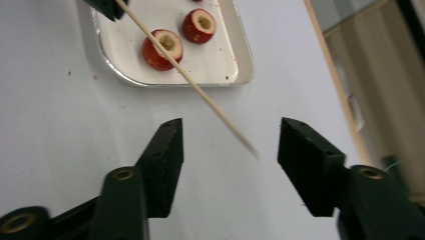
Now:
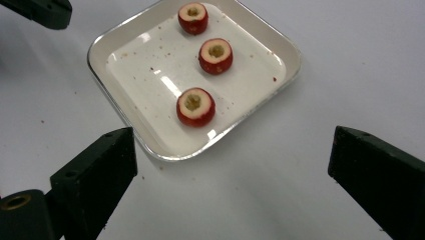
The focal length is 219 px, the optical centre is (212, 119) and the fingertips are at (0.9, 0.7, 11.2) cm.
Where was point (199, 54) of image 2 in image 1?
[190, 13]
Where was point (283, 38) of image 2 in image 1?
[249, 55]
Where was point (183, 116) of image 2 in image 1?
[152, 47]
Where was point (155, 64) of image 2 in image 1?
out of view
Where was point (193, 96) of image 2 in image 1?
[169, 39]
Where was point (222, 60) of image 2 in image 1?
[205, 32]
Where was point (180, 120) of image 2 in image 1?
[143, 49]
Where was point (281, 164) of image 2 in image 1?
[201, 138]
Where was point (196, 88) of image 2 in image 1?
[176, 35]
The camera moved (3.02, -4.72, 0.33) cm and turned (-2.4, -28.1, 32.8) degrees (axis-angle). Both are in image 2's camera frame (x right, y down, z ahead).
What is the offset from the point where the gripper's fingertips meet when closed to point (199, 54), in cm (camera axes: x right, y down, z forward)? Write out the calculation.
In image 1: (190, 13)
Lens distortion: small
With the camera's turn undone = (190, 13) rotated by (2.4, 28.1, -32.8) degrees = (235, 0)
Shift in y = 0 - 54 = -54 px
Pixels from centre = 0 - 119 = -119 px
Depth = (focal length × move down - pixels from centre × move ahead) / shift = (219 × (-4.72) - (-119) × 0.33) / (-54) = (-1033.68 - (-39.27)) / (-54) = -994.41 / (-54) = 18.4 cm
Right of the camera = (x - centre x) × depth / focal length = (199 - 212) × 18.4 / 219 = -1.1 cm
Down from the camera = (y - centre y) × depth / focal length = (54 - 119) × 18.4 / 219 = -5.5 cm
From the fingertips = (right, down, depth) - fingertips = (-1.1, -5.5, 18.4) - (0.9, 0.7, 11.2) = (-2.0, -6.2, 7.2) cm
Between the fingers? no
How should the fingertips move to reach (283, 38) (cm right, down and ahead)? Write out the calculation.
In image 1: (249, 55)
Lens distortion: small
With the camera's turn undone = (249, 55) rotated by (2.4, 28.1, -32.8) degrees = (317, -13)
Shift in y = -13 - 38 = -51 px
Pixels from centre = -13 - 119 = -132 px
Depth = (focal length × move down - pixels from centre × move ahead) / shift = (219 × (-4.72) - (-132) × 0.33) / (-51) = (-1033.68 - (-43.56)) / (-51) = -990.12 / (-51) = 19.4 cm
Right of the camera = (x - centre x) × depth / focal length = (283 - 212) × 19.4 / 219 = 6.3 cm
Down from the camera = (y - centre y) × depth / focal length = (38 - 119) × 19.4 / 219 = -7.2 cm
From the fingertips = (right, down, depth) - fingertips = (6.3, -7.2, 19.4) - (0.9, 0.7, 11.2) = (5.4, -7.9, 8.2) cm
Between the fingers? no
